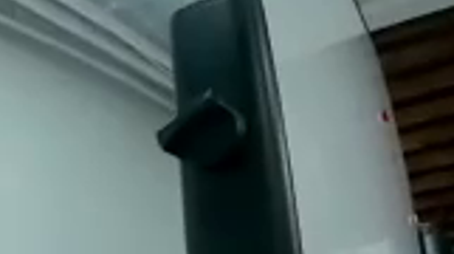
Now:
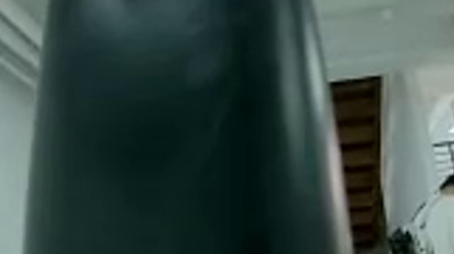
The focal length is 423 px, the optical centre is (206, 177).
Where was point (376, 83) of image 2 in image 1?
out of view
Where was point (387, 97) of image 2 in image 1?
out of view
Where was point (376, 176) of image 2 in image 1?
out of view
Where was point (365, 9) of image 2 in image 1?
out of view
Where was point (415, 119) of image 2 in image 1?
out of view
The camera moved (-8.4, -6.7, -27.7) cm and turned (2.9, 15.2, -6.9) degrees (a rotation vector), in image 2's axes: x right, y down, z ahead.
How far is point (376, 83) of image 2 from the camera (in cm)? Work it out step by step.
Match in image 1: out of view, so can't triangulate
Depth ≈ 322.9 cm
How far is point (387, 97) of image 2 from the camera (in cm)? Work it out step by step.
Match in image 1: out of view, so can't triangulate
Depth ≈ 331.5 cm
